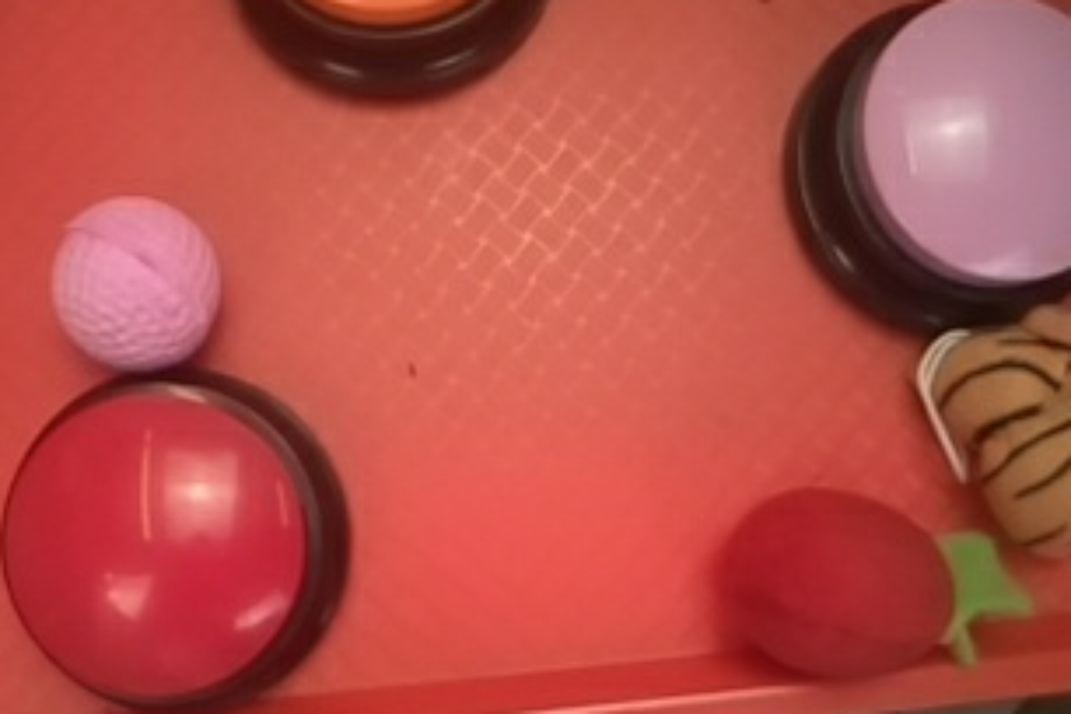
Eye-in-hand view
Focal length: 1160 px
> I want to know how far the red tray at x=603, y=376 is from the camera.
Somewhere near 11.7 in.
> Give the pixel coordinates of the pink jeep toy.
I'd need a view that shows the pink jeep toy, and this one doesn't.
